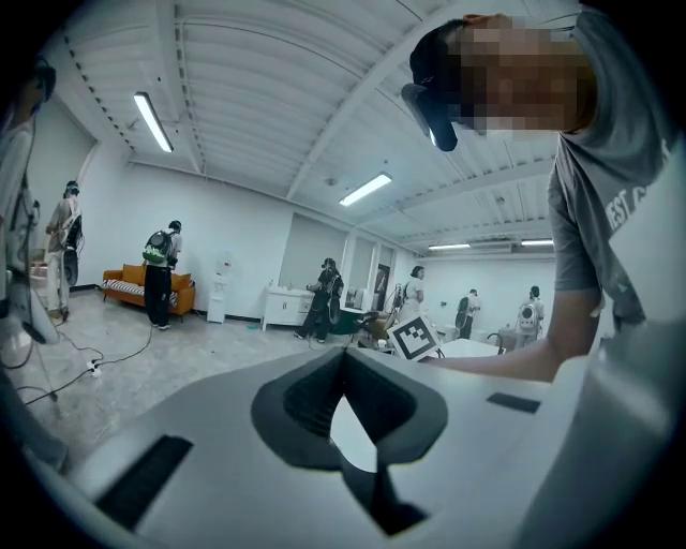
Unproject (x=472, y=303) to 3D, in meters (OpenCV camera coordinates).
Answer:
(3.620, 0.860, 3.831)

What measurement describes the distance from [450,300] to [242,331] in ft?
18.233

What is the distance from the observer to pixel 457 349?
183.8 centimetres

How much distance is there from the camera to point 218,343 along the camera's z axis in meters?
1.827

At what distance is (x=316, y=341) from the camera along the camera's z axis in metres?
2.859

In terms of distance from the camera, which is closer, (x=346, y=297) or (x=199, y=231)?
(x=199, y=231)

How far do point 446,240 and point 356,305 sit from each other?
10.478ft

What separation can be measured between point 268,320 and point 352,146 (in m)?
3.136

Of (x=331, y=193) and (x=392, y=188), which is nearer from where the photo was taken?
(x=392, y=188)

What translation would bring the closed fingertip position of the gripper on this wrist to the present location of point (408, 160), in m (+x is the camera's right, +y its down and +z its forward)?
(0.877, -1.598, 1.742)

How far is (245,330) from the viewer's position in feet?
8.413

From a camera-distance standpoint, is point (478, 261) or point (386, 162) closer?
point (386, 162)

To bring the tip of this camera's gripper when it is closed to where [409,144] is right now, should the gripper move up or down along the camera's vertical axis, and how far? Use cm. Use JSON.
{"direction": "up", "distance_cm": 162.8}

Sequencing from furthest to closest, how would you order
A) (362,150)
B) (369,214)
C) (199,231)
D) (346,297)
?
1. (346,297)
2. (369,214)
3. (199,231)
4. (362,150)

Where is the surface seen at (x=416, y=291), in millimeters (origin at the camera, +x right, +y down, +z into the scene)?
(1236, 299, 2610)

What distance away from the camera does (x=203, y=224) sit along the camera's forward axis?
2.538 metres

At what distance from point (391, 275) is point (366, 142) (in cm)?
390.0

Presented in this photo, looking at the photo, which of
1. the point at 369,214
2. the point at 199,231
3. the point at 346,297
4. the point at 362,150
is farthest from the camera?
the point at 346,297

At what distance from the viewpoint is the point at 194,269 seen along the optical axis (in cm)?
250.1

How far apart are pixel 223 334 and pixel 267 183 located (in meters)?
2.980

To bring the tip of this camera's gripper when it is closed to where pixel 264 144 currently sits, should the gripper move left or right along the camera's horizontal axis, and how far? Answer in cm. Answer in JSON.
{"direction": "left", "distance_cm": 117.6}

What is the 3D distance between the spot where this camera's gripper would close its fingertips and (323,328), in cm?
293.8

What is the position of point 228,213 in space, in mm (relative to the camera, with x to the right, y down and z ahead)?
(-2352, -1224, 2797)

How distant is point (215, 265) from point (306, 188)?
2.309 metres

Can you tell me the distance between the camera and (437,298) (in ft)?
16.005

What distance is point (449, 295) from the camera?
4.580m

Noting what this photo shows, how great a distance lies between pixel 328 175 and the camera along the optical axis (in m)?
2.530
